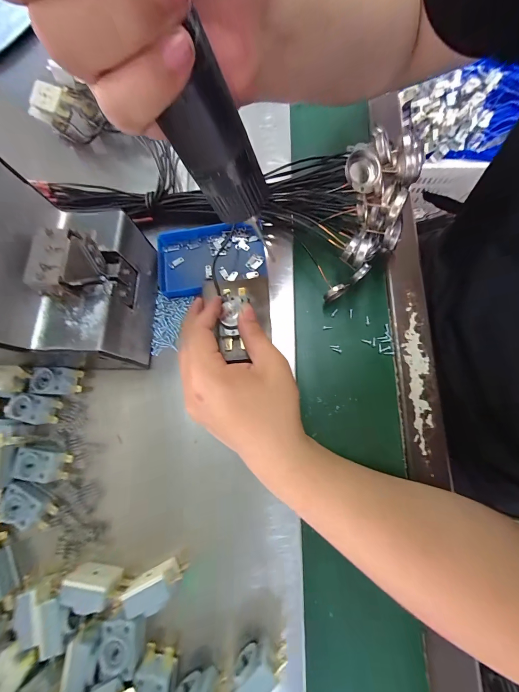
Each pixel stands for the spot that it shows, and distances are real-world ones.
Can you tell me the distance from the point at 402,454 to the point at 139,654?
10.69 inches

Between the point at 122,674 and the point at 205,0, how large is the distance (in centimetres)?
40.3

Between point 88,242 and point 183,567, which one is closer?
point 88,242

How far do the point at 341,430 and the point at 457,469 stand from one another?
168 mm

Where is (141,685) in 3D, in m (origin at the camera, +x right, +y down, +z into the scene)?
(-0.087, 0.252, 0.197)

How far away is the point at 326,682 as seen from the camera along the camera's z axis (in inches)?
10.52

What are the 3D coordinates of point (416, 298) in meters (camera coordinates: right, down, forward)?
(0.167, -0.051, 0.283)

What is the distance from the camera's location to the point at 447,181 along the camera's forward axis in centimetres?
87.8

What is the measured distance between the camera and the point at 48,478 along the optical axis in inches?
9.55

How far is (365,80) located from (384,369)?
260mm

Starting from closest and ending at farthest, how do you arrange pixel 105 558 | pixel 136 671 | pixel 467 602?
pixel 467 602, pixel 136 671, pixel 105 558

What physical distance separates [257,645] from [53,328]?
0.291 m

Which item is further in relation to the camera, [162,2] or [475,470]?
[475,470]

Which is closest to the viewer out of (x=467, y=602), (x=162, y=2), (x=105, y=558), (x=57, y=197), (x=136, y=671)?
(x=162, y=2)

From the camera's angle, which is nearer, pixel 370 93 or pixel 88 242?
pixel 88 242

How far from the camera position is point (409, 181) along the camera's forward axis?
22.2 cm

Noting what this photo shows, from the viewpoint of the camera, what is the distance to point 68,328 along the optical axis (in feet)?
0.658

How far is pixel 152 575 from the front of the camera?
0.707ft

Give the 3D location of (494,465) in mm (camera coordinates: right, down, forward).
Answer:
(252, 128, 284)

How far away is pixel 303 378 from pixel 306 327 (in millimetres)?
56

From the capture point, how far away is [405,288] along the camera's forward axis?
286mm

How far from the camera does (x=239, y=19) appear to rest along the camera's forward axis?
0.367ft

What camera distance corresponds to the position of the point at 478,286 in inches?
10.02
